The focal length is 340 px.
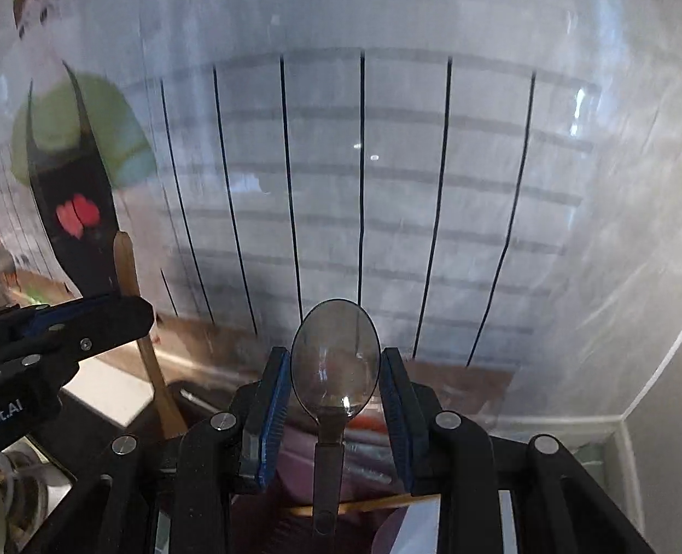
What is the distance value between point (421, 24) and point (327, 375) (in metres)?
0.155

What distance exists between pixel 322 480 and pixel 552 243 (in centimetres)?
16.3

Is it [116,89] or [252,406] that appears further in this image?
[116,89]

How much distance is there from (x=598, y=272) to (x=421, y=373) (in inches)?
5.64

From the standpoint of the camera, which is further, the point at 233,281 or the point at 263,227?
the point at 233,281

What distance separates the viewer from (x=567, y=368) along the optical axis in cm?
20.4

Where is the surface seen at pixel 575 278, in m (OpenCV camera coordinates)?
(0.140, 0.001, 0.167)

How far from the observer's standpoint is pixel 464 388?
235 millimetres

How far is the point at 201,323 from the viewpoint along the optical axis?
269 millimetres

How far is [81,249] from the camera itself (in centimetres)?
26.5

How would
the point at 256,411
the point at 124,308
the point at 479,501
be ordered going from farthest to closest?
the point at 124,308 > the point at 256,411 > the point at 479,501

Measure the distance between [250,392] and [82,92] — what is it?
252 millimetres

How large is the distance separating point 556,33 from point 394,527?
10.33 inches

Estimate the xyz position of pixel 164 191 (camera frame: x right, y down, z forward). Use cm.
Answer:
(-12.0, -5.8, 20.2)

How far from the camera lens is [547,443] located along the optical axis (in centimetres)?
6.5

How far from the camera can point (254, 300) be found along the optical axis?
23.7 cm

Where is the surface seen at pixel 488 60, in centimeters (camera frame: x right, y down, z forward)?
(6.8, -9.8, 11.9)

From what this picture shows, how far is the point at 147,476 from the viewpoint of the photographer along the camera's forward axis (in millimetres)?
60

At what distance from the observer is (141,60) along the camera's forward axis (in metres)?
0.150

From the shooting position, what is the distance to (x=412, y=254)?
0.612ft

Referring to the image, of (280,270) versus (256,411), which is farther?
(280,270)

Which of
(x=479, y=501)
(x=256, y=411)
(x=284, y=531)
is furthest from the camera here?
(x=284, y=531)

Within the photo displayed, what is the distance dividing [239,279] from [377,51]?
17.0cm
